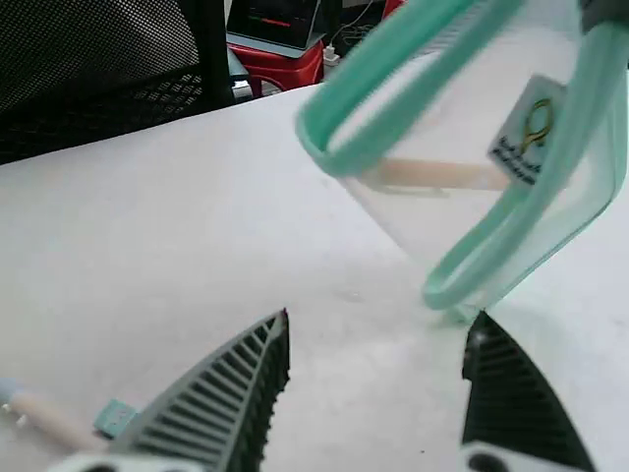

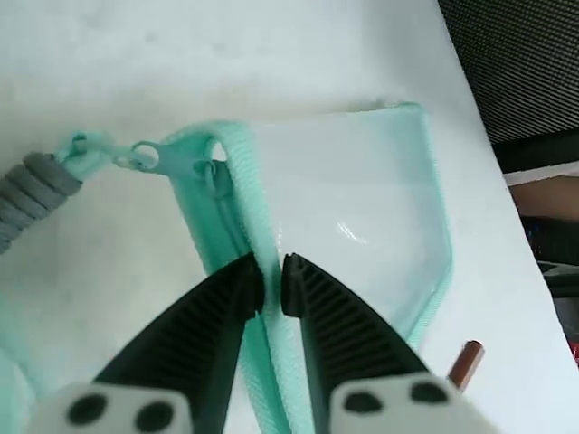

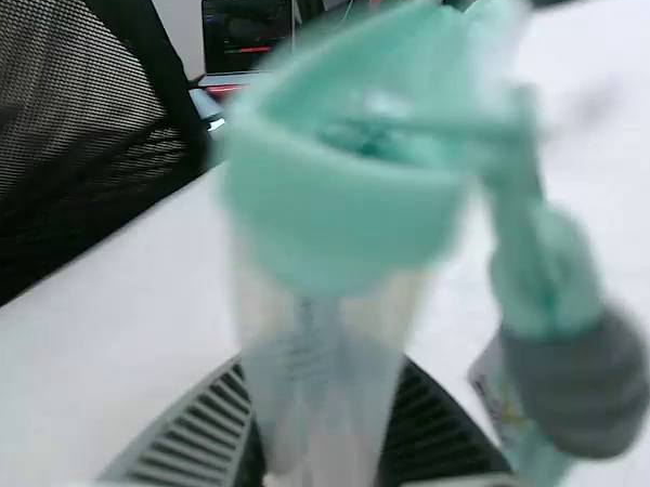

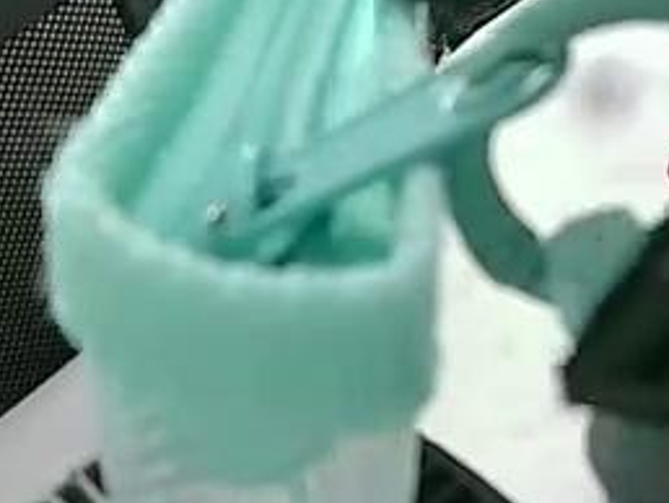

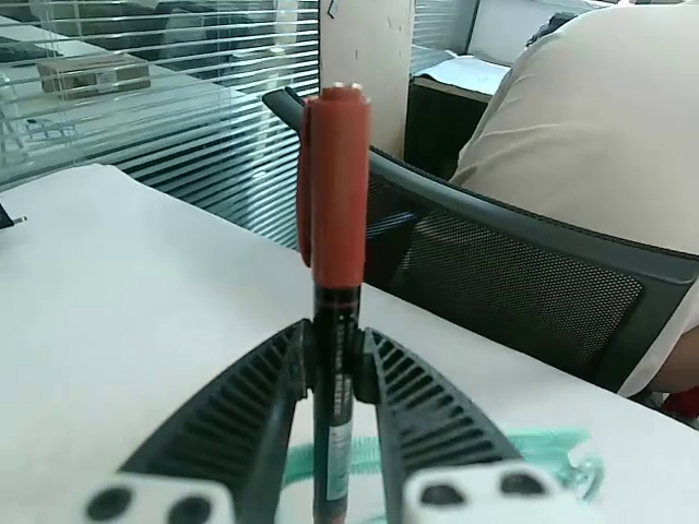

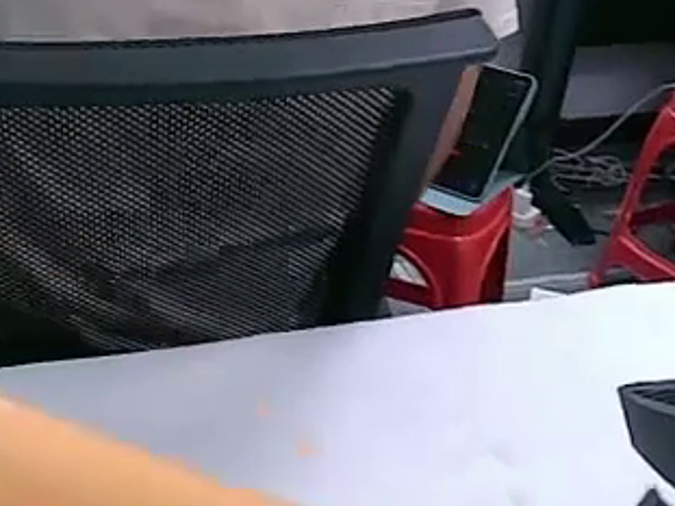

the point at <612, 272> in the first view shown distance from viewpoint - 32.1 cm
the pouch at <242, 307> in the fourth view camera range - 7.8 cm
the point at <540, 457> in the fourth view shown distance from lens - 32.1 cm
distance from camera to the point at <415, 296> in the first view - 29.8 cm
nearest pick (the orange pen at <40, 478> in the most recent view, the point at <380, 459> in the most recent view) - the orange pen at <40, 478> in the most recent view
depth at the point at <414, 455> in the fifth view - 9.0 cm
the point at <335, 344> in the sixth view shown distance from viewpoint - 49.6 cm
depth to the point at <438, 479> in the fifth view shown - 8.1 cm
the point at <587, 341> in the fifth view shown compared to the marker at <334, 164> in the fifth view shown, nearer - the marker at <334, 164> in the fifth view shown
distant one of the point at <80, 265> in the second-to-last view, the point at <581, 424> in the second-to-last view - the point at <80, 265> in the second-to-last view
